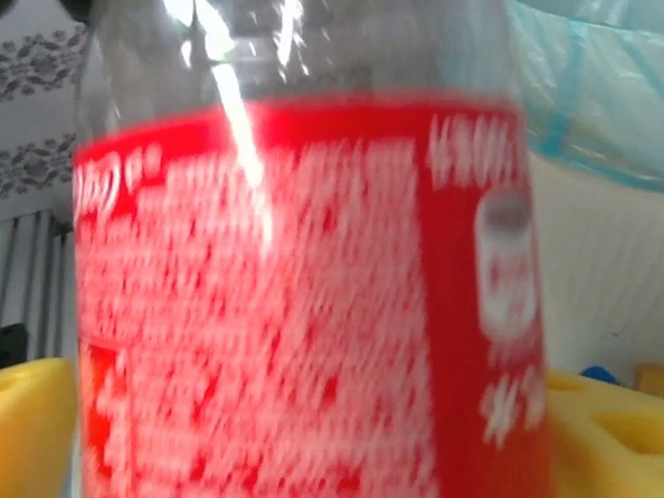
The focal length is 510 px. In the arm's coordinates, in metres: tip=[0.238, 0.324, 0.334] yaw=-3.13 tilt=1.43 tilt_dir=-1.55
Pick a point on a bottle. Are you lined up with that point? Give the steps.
Bottle: pixel (309, 289)
Going straight down, the gripper lands at: (280, 384)
Gap right in the picture ≈ 0.008 m
Gap up in the picture ≈ -0.023 m (as if seen from straight overhead; perspective puts the point's pixel above the landing spot)
Picture right, in the arm's axes = (cos(yaw), sin(yaw)) = (cos(-3.13), sin(-3.13)) = (-1.000, -0.012)
Picture up, in the arm's axes = (-sin(yaw), cos(yaw)) = (0.012, -1.000)
Move = gap right * picture right + gap up * picture up = 0.008 * (-1.000, -0.012) + (-0.023) * (0.012, -1.000) = (-0.008, 0.023) m
New position = tip + move = (0.238, 0.324) + (-0.008, 0.023) = (0.230, 0.347) m
Length of the move = sqrt((-0.008)^2 + 0.023^2) = 0.024 m
Lined up (within 0.02 m)? 0.024 >= 0.02, so no
